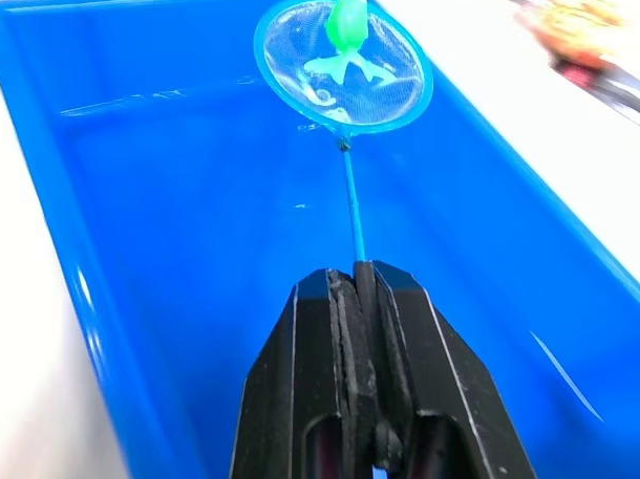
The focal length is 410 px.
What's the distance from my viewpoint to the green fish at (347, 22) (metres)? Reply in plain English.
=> Seen from the camera, the green fish at (347, 22) lies at a depth of 0.163 metres.
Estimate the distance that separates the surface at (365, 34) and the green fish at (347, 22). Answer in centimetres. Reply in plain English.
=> The distance from the surface at (365, 34) to the green fish at (347, 22) is 1.0 centimetres.
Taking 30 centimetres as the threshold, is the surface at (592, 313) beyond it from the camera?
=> No.
